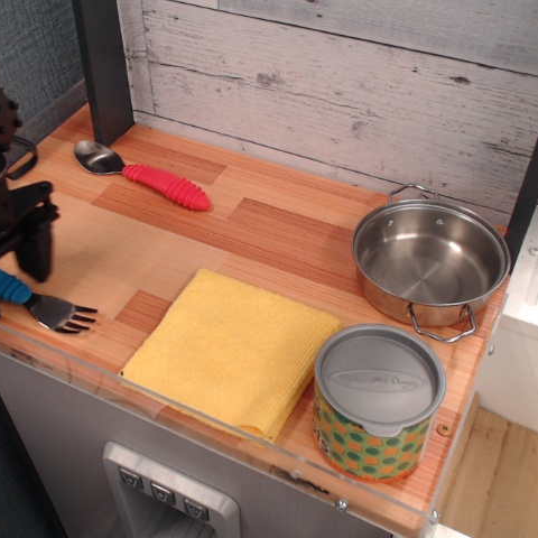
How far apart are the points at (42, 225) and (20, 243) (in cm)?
3.0
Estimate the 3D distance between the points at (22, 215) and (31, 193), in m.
0.016
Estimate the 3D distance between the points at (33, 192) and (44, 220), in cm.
2.0
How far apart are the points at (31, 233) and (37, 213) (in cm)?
1.5
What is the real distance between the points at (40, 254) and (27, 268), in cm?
2.8
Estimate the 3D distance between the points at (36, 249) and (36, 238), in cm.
1.0
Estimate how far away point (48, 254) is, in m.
0.476
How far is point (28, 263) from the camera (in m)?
0.484
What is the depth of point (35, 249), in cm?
46.5
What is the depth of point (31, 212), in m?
0.457
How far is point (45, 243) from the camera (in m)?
0.467
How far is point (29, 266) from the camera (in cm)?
48.5
